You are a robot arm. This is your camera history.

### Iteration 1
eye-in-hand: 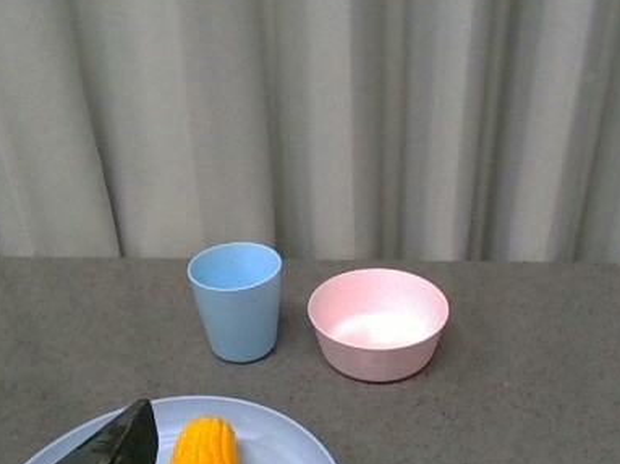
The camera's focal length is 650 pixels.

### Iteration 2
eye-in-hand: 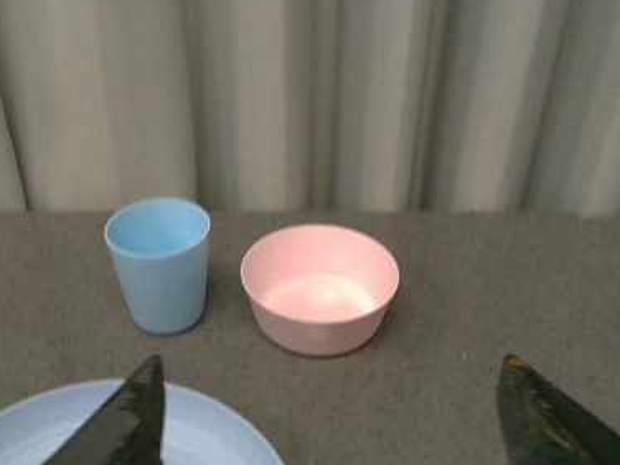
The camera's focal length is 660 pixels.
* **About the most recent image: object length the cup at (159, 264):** 105 millimeters
